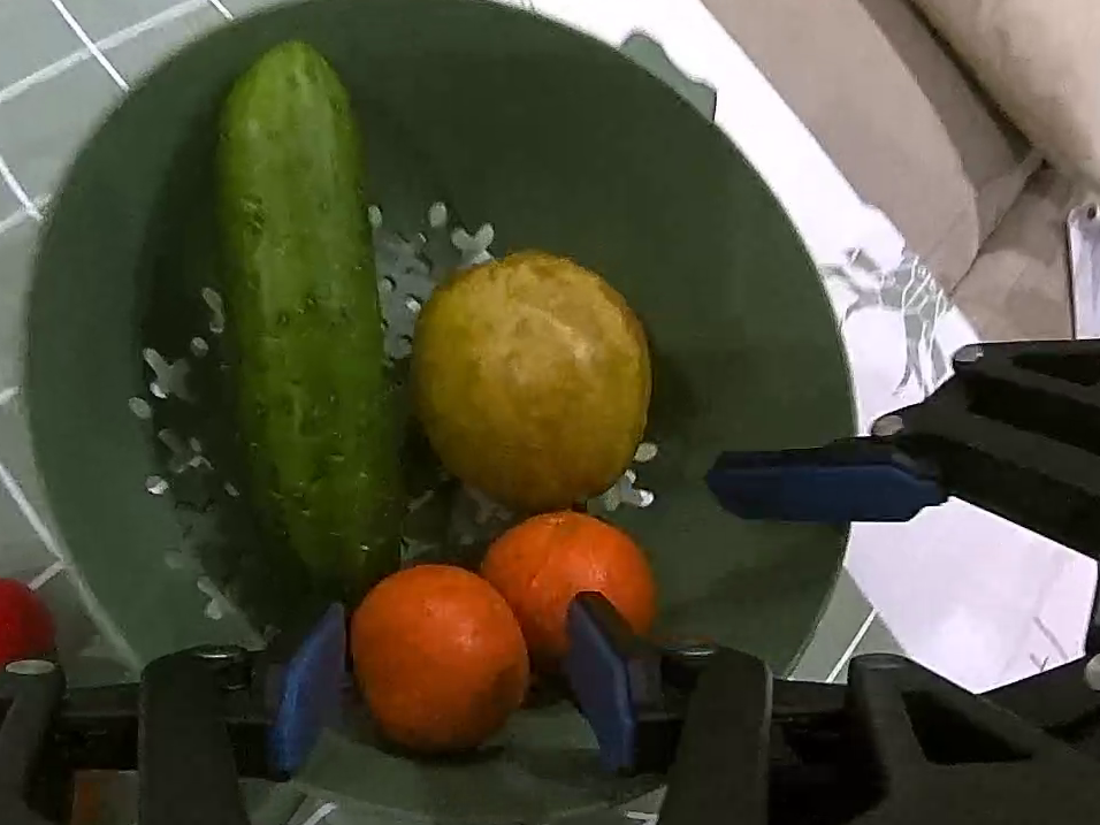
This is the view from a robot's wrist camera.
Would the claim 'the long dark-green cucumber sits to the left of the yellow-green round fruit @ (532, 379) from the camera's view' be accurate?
yes

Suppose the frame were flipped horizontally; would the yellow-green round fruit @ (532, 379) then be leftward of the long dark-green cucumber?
yes

